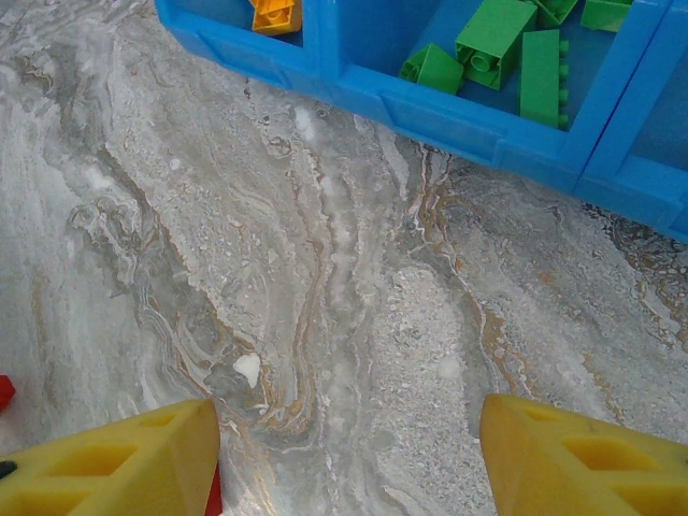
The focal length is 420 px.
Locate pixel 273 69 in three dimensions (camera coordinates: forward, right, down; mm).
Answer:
(278, -48, -126)

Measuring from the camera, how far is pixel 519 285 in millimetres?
237

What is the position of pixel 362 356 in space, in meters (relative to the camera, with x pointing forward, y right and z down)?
(0.253, 0.010, 0.059)

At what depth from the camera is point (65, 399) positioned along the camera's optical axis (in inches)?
12.21

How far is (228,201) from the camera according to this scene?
0.314m

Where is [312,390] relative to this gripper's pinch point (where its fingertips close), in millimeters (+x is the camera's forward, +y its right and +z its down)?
(163, -21, 45)

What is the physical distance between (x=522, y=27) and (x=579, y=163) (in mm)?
103

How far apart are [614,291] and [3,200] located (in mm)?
503

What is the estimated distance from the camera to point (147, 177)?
0.346m

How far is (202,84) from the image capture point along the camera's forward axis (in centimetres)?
35.6

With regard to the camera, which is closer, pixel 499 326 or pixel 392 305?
pixel 499 326

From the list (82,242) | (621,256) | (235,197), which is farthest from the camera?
(82,242)

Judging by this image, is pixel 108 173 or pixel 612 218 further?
pixel 108 173

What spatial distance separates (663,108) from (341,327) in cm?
22.5

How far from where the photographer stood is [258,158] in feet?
1.039

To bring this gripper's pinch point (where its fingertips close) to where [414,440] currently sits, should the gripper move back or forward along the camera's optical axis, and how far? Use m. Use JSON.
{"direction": "forward", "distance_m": 0.139}

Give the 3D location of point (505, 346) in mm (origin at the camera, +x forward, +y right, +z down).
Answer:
(231, 88, 49)

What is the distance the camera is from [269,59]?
0.269m

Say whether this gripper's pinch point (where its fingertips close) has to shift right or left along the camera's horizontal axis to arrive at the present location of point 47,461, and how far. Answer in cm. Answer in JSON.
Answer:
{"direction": "left", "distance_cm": 4.8}

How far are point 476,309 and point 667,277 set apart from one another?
0.097 m

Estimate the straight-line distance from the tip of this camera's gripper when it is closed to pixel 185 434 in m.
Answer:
0.035

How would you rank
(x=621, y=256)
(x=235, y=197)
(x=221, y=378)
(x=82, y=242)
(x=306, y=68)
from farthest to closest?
(x=82, y=242)
(x=235, y=197)
(x=221, y=378)
(x=306, y=68)
(x=621, y=256)

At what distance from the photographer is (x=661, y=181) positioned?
17.8 cm

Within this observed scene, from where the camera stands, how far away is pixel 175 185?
33.4cm

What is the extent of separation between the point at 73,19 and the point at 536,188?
49.1 centimetres

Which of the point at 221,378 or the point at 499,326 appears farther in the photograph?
the point at 221,378

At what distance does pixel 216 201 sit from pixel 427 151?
6.27 inches
